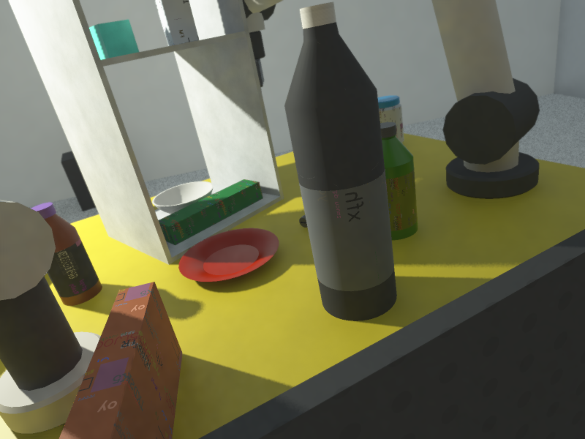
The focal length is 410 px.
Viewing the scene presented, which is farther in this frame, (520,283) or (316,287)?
(316,287)

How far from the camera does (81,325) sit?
0.543 metres

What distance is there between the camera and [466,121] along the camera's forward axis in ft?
2.060

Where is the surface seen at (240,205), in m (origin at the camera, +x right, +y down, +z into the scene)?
(-0.096, -0.025, 0.775)

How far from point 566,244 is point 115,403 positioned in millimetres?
357

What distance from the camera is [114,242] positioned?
0.773m

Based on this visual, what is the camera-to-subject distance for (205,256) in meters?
0.641

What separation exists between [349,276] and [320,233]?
5.5 centimetres

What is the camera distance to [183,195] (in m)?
0.873

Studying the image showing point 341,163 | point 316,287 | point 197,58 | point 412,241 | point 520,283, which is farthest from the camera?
point 197,58

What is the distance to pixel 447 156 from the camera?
2.795 ft

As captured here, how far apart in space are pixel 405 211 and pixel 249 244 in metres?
0.242

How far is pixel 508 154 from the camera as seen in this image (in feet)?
2.107

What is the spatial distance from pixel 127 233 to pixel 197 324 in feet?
0.988

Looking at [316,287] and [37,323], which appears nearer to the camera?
[37,323]

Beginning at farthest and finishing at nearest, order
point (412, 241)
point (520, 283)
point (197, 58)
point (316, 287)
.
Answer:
point (197, 58) → point (412, 241) → point (316, 287) → point (520, 283)

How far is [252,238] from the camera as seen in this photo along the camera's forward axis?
65.8 cm

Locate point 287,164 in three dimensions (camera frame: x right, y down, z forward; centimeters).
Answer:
(-1.3, -13.2, 100.6)

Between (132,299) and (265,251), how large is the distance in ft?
0.811

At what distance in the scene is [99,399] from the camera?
28.3cm

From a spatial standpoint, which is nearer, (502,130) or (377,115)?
(377,115)

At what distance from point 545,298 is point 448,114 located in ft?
1.310

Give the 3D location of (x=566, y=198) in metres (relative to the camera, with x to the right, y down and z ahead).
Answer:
(0.401, -0.031, 0.606)
